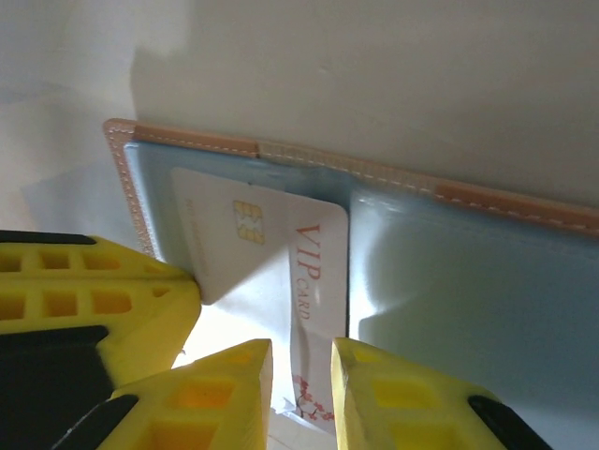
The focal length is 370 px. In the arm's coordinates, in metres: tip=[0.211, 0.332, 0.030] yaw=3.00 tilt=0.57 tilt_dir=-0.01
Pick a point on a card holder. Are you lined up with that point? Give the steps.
Card holder: at (473, 278)
Where the gripper would land: (322, 331)
Offset right in the picture ~ 0.031 m
Offset up in the picture ~ 0.031 m
Picture right, in the arm's axes = (cos(yaw), sin(yaw)) = (cos(3.00), sin(3.00)) = (-0.990, 0.141)
Picture up, in the arm's axes = (-sin(yaw), cos(yaw)) = (-0.141, -0.990)
Move = offset right * picture right + offset up * picture up = 0.031 * (-0.990, 0.141) + 0.031 * (-0.141, -0.990) = (-0.035, -0.026) m
Goal = tip + move = (0.211, 0.332) + (-0.035, -0.026) = (0.176, 0.306) m
Distance to move = sqrt((-0.035)**2 + (-0.026)**2) = 0.044 m
Lined up (within 0.02 m)? 0.044 >= 0.02, so no
